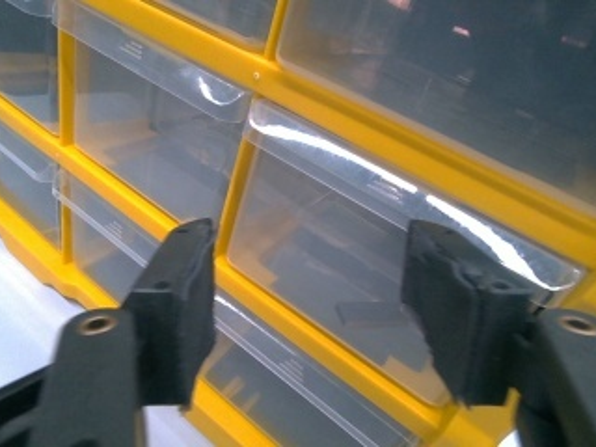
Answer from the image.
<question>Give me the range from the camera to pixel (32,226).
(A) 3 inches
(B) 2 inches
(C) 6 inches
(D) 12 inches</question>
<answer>D</answer>
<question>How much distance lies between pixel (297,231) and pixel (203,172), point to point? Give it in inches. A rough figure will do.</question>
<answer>2 inches</answer>
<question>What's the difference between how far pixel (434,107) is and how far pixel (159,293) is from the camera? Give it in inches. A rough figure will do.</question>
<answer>2 inches</answer>
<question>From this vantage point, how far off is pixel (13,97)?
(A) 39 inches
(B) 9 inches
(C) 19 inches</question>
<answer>B</answer>
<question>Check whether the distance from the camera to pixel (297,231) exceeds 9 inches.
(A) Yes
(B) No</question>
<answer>B</answer>
